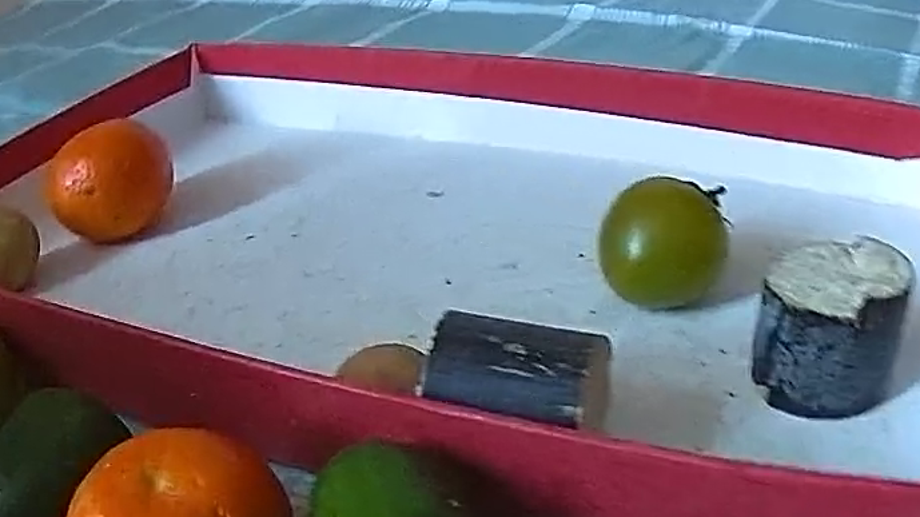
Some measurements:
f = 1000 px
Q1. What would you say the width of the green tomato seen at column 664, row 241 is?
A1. About 3.4 cm.

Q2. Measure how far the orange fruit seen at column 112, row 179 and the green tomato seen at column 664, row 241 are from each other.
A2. About 17.6 cm.

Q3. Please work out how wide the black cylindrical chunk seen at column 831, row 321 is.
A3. About 3.3 cm.

